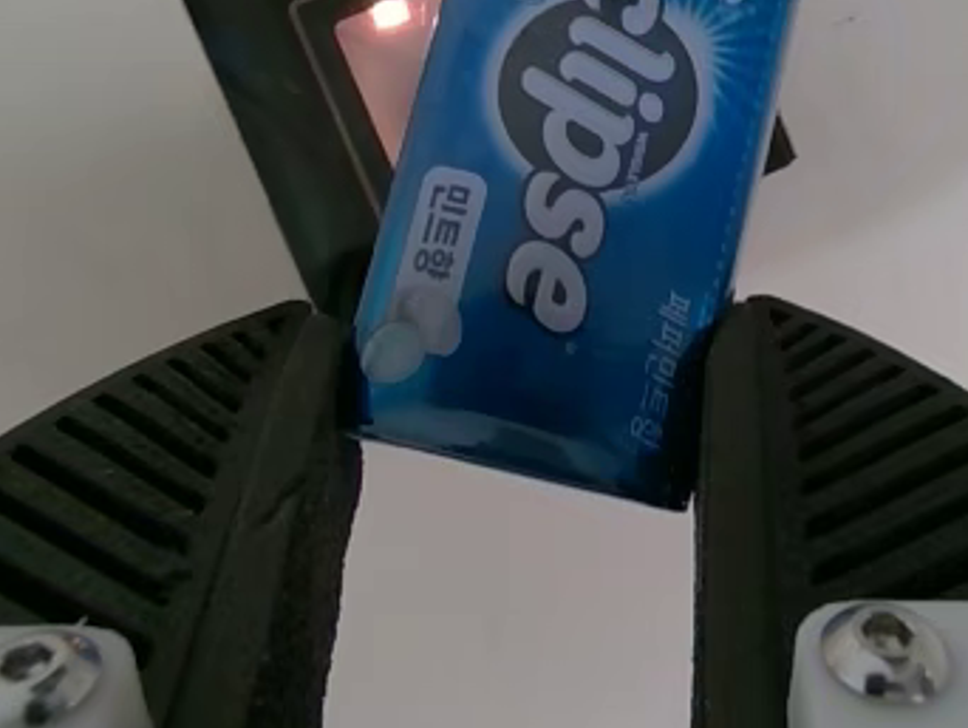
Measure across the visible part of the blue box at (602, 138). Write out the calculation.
True span ≈ 3.7 cm
Edge pixels: (420, 96), (756, 175)
Span in the image = √((756 − 420)² + (175 − 96)²) = 345 px
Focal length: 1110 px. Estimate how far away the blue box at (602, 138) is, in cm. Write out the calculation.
Distance from the camera = focal length × true span / span in the image = 1110 × 3.7 / 345 = 11.9 cm
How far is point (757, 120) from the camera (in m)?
0.118
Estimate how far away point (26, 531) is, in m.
0.085
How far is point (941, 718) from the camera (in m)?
0.062
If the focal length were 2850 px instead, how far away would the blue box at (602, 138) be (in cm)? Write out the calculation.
Distance from the camera = focal length × true span / span in the image = 2850 × 3.7 / 345 = 30.6 cm
